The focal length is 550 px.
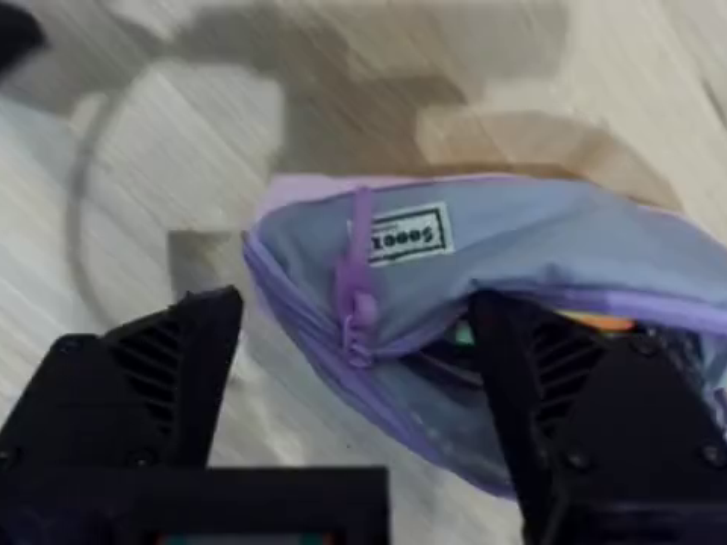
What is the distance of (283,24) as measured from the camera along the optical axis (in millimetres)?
225

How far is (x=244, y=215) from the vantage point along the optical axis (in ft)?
0.837

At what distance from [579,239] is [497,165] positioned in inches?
2.78

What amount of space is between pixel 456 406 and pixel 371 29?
156mm

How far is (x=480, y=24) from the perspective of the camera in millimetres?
233

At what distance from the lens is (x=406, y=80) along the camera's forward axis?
0.239m

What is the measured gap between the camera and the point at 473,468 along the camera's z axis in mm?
204

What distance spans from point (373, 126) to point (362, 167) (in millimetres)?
19

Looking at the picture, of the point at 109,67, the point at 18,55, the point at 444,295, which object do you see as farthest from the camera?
the point at 109,67

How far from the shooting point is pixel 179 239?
0.256 metres

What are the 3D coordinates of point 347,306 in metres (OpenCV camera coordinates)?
(-0.006, 0.012, 0.194)

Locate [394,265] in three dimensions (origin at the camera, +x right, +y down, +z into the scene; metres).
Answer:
(0.011, -0.003, 0.204)

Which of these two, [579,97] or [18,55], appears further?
[579,97]

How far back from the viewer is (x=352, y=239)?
0.208 meters

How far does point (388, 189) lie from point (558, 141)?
3.49 inches

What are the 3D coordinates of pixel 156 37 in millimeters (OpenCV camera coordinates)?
(-84, -96, 222)

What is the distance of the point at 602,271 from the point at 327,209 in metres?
0.105

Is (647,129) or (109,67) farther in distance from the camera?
(647,129)

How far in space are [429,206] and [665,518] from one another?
0.437 ft

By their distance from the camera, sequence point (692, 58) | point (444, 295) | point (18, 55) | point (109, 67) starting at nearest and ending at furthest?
point (18, 55) < point (444, 295) < point (109, 67) < point (692, 58)

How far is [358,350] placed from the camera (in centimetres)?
18.8

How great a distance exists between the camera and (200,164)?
24.4 centimetres

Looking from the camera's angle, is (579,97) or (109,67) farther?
(579,97)
